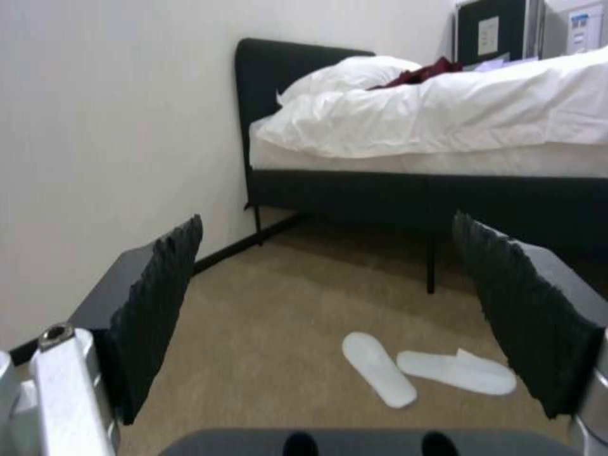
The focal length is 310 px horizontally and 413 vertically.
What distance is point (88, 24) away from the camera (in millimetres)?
1129

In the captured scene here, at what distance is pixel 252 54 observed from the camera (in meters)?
1.618

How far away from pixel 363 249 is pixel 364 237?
153mm

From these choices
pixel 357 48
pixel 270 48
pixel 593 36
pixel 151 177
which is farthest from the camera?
pixel 593 36

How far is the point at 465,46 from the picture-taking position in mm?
3787

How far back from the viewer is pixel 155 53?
1.310 metres

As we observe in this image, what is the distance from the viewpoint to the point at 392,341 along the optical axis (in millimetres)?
922

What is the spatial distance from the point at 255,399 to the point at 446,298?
2.282 feet

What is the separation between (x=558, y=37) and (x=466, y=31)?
4.036 ft

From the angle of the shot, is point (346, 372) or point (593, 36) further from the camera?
point (593, 36)

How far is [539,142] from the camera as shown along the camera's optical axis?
82.0 centimetres

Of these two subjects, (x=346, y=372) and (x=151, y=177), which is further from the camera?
(x=151, y=177)

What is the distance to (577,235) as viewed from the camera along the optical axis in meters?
0.832

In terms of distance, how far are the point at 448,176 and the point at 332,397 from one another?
2.093ft

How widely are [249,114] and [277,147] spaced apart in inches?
11.95

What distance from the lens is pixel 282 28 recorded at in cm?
181.0

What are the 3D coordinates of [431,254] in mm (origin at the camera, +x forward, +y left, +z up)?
(1115, -458, -72)

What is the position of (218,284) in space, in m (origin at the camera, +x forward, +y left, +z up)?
(1.410, 0.395, -0.193)

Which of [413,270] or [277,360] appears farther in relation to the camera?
[413,270]

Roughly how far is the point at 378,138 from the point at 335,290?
0.467 m

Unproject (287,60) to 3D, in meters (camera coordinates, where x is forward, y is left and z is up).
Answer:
(1.781, 0.100, 0.730)

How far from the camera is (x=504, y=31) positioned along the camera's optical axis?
3489 millimetres

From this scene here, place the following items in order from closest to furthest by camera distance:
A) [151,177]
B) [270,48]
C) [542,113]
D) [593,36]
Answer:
[542,113] → [151,177] → [270,48] → [593,36]
